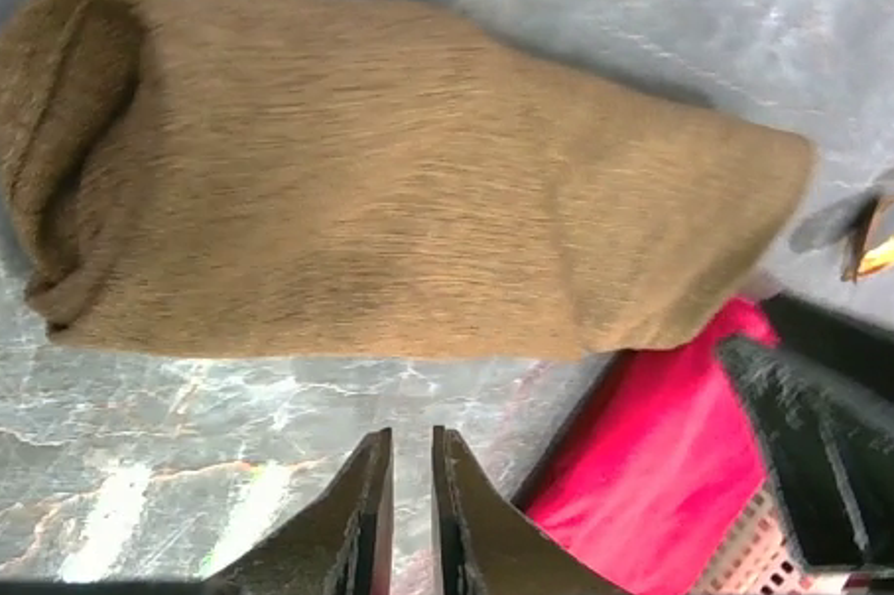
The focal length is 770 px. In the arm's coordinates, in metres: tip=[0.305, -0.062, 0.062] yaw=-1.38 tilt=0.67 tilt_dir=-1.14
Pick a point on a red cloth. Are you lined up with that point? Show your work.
Red cloth: pixel (658, 467)
Going straight down, the gripper lands at: (317, 352)
Offset right in the image ~ 0.152 m
Offset up in the image ~ -0.147 m
Image right, in the arm's axes = (cos(yaw), sin(yaw)) = (cos(-1.38), sin(-1.38)) = (0.190, -0.982)
Image up, in the arm's axes = (-sin(yaw), cos(yaw)) = (0.982, 0.190)
Move = offset right * image right + offset up * image up = 0.152 * (0.190, -0.982) + (-0.147) * (0.982, 0.190) = (-0.115, -0.177) m
New position = tip + move = (0.305, -0.062) + (-0.115, -0.177) = (0.190, -0.239) m
Length of the move = sqrt((-0.115)**2 + (-0.177)**2) = 0.211 m
Lined up (within 0.02 m)? 0.211 >= 0.02, so no
